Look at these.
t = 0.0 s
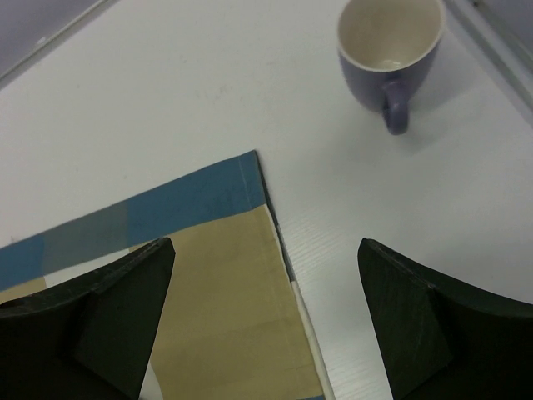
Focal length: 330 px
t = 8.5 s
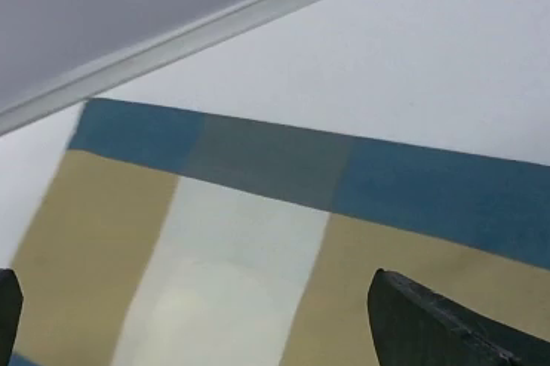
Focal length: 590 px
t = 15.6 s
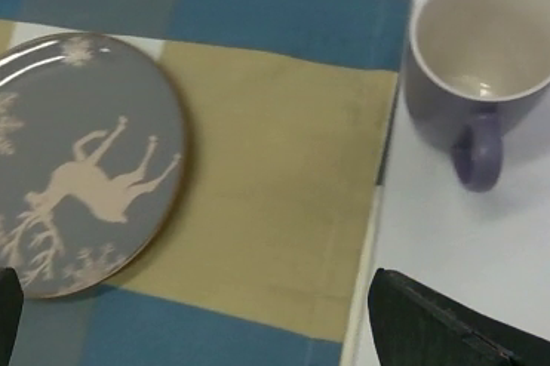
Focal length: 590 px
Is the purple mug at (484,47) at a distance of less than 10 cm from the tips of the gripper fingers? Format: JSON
{"answer": false}
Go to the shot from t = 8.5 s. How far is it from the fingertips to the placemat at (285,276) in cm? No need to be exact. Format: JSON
{"answer_cm": 30}
